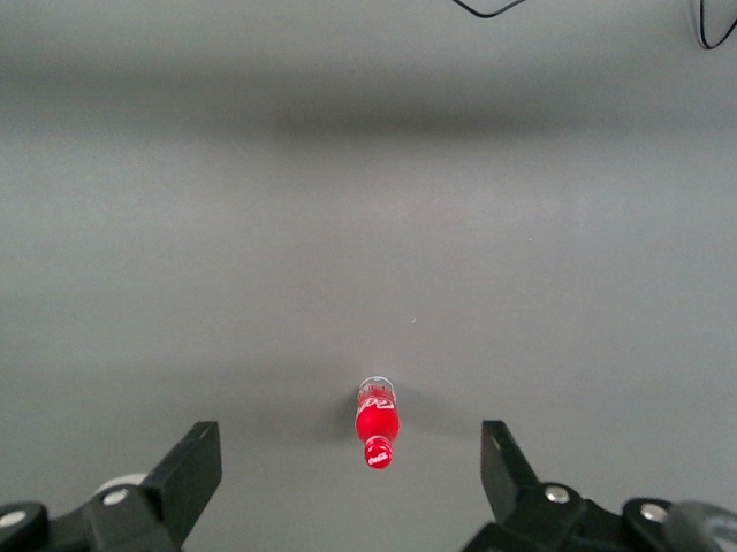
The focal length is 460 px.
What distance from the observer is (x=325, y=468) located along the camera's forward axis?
0.64 metres

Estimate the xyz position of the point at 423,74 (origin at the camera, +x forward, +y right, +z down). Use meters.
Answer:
(0.600, 0.062, -0.261)

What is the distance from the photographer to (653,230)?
0.62 metres

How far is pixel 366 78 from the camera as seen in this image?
602 millimetres

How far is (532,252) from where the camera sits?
2.031 ft

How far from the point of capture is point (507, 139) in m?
0.61

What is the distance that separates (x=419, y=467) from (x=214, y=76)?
0.60 m

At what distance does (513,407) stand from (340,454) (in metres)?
0.25

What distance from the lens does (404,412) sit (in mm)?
637

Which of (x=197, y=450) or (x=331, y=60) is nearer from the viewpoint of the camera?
(x=197, y=450)

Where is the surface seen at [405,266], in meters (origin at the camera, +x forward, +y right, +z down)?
(0.622, 0.041, -0.009)

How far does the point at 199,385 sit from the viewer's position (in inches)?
24.93

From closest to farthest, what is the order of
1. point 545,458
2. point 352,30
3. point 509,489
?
point 509,489, point 352,30, point 545,458

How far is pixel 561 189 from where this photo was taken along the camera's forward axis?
2.009 feet

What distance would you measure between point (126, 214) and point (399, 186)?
36.7cm

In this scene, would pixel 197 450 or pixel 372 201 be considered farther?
pixel 372 201

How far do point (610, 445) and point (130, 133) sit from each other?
781 millimetres

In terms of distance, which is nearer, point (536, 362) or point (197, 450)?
point (197, 450)

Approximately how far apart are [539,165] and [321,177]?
0.954ft

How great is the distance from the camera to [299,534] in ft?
2.16

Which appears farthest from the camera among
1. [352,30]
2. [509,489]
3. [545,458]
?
[545,458]

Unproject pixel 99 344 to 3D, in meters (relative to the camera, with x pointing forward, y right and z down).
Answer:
(0.628, -0.377, 0.098)

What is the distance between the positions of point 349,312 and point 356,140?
0.23 meters
